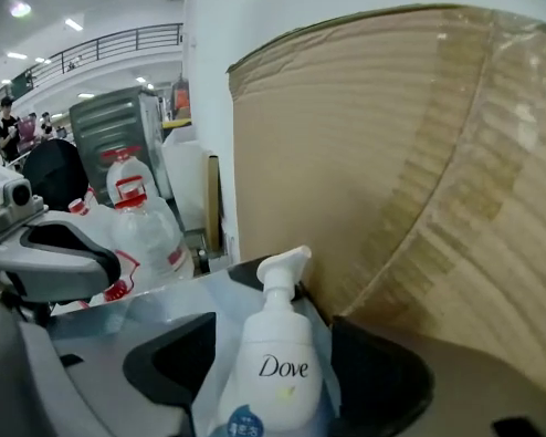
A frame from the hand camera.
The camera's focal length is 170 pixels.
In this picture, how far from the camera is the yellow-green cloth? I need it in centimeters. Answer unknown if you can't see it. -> unknown
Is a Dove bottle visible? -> yes
